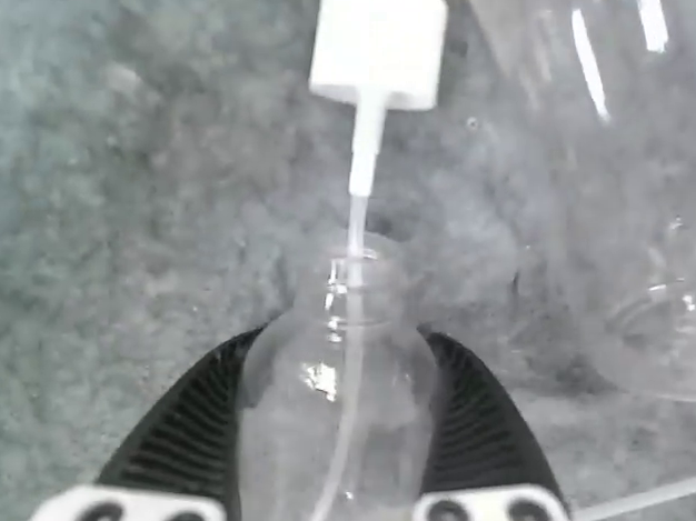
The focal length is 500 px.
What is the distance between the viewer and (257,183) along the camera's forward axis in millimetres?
115

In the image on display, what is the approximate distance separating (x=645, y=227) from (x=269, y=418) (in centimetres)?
9.9

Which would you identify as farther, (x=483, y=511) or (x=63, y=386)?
(x=63, y=386)

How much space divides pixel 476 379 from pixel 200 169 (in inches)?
3.08

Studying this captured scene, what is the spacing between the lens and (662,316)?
125 mm

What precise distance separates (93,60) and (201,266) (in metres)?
0.049

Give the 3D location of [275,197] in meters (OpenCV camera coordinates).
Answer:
(-0.017, -0.015, 0.116)

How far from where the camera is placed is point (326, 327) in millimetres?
119

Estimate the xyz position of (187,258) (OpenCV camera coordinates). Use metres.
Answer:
(-0.038, -0.001, 0.121)

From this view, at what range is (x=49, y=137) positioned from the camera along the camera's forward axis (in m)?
0.112

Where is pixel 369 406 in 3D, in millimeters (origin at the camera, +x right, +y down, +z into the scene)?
(5, 34, 117)

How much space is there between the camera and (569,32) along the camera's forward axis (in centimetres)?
10.6

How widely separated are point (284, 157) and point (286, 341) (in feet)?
0.142

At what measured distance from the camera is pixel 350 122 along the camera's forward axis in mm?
111

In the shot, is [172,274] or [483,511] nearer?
[483,511]

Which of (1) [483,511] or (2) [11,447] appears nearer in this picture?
(1) [483,511]

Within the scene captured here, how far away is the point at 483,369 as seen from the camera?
12.1cm

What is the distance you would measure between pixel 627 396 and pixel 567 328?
0.088ft

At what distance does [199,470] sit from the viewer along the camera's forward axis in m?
0.089

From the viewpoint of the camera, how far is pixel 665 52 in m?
0.107

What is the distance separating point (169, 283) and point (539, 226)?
90 millimetres
